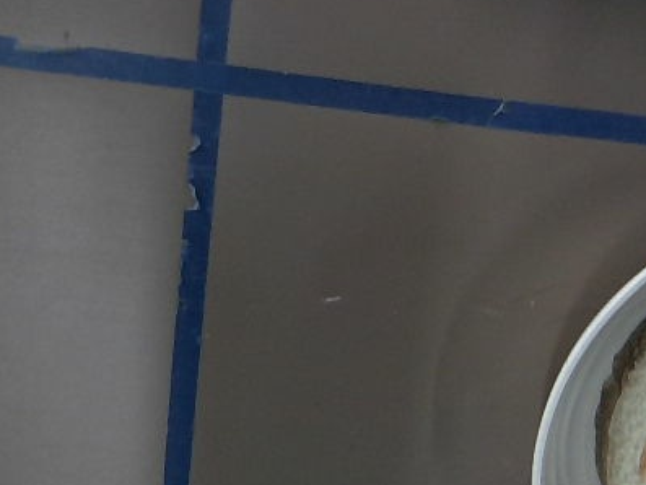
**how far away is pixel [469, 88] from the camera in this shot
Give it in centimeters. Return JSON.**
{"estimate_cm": 26.1}

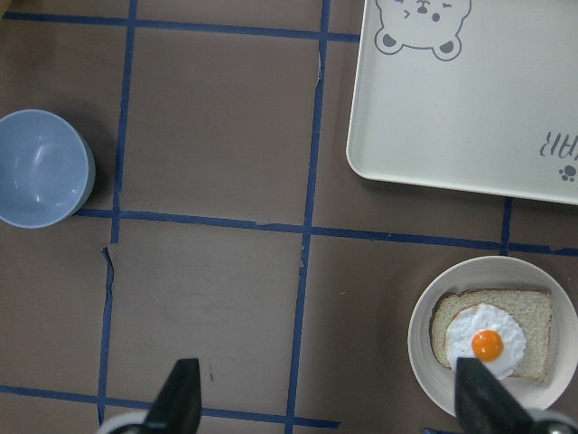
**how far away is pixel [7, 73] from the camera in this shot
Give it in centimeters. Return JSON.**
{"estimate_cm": 52.8}

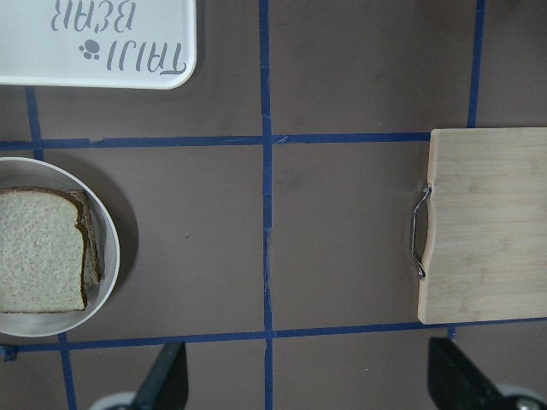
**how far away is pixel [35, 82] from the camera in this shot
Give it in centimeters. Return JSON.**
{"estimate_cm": 39.9}

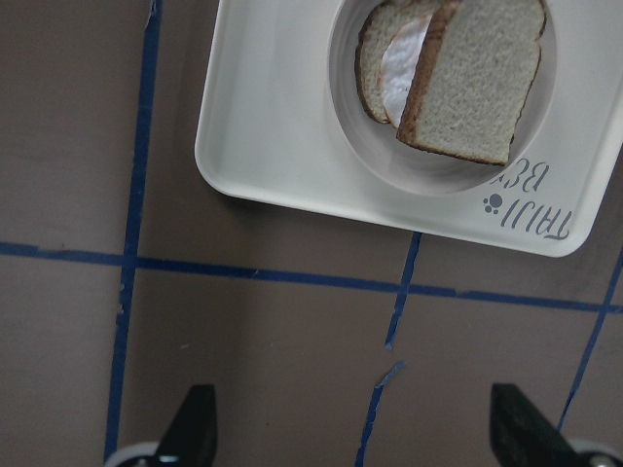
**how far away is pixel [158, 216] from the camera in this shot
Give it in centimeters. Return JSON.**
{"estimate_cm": 35.0}

